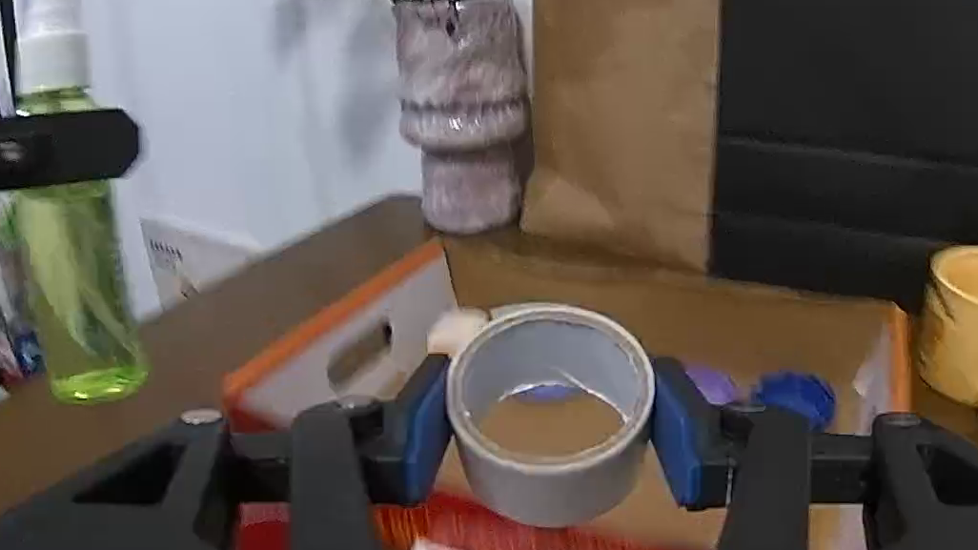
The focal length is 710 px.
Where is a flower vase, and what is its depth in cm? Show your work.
Position in the image: (457, 49)
Endpoints: (401, 117), (526, 110)
Size in pixels = sqrt((526 - 401)^2 + (117 - 110)^2) = 125 px
Actual size ≈ 12.8 cm
Distance = focal length * actual size / size in pixels = 710 * 12.8 / 125 = 72.7 cm
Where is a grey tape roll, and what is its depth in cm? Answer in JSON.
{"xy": [537, 345], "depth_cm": 15.4}
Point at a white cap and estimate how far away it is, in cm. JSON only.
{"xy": [50, 49], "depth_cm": 15.6}
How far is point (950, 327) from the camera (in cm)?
40.8
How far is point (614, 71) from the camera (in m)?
0.658
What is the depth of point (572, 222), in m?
0.707
